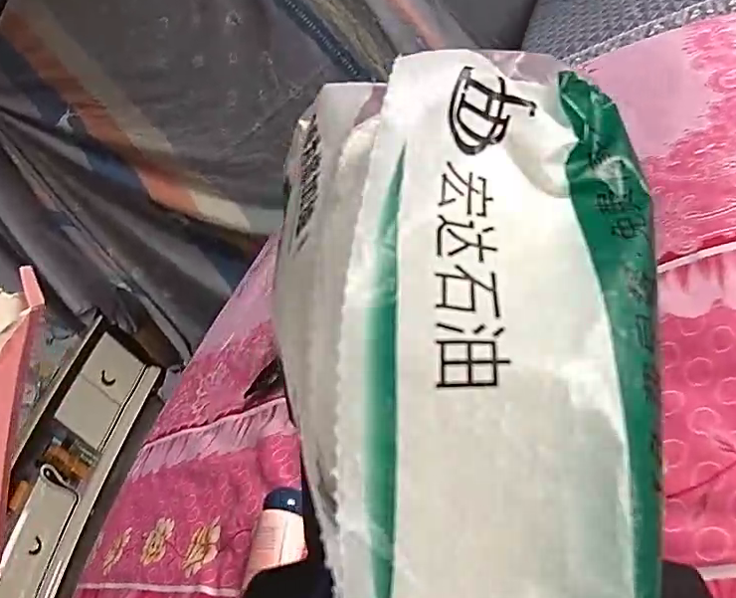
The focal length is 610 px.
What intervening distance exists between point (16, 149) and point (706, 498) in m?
2.543

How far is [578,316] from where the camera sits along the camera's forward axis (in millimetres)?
85

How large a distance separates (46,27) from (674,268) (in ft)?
6.905

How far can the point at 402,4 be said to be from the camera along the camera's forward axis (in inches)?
57.99

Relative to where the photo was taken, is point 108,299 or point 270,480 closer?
point 270,480

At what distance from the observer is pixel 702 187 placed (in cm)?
33.5

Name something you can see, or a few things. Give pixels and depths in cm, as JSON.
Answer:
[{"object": "tissue pack", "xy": [475, 444], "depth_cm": 8.1}]

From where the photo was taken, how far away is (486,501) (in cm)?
7.8

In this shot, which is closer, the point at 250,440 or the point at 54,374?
the point at 250,440

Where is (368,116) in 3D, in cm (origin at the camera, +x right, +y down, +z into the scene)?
(-0.1, -3.5, 11.4)

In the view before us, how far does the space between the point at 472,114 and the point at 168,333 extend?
260.7 centimetres

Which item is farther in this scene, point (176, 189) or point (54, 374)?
point (54, 374)

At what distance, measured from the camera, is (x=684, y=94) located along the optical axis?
426 millimetres

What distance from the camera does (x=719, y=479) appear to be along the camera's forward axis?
0.206 m

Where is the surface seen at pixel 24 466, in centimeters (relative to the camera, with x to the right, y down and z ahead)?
(-145.9, 63.3, 219.1)

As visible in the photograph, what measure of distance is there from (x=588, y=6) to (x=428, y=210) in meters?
1.361

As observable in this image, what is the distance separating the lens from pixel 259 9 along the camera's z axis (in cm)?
153.4

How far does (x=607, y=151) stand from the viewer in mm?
99
